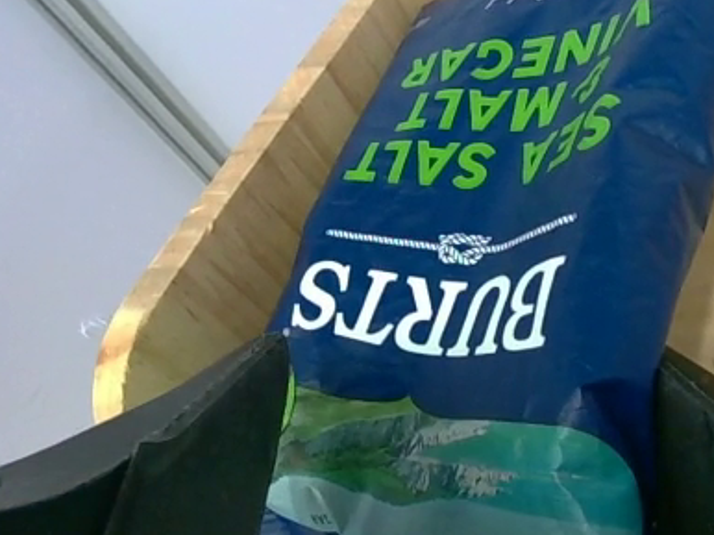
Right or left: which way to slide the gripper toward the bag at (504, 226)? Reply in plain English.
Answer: That's right.
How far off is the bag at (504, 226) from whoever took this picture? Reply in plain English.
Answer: Close to 6 inches.
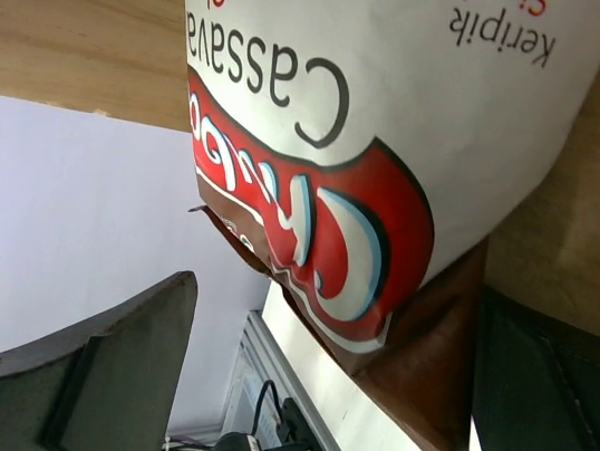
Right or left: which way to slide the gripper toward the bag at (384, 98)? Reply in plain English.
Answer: That's right.
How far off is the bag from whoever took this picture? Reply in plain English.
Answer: Close to 3 inches.
